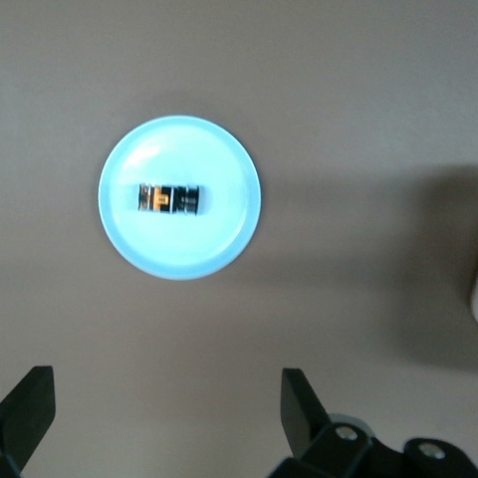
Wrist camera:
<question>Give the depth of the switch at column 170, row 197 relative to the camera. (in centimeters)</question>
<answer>Around 42.4 cm</answer>
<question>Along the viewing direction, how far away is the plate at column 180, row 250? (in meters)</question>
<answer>Around 0.466 m</answer>
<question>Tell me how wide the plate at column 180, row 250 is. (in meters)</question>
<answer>Around 0.186 m</answer>
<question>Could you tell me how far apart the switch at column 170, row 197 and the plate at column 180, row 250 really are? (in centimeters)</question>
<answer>Around 7.3 cm</answer>
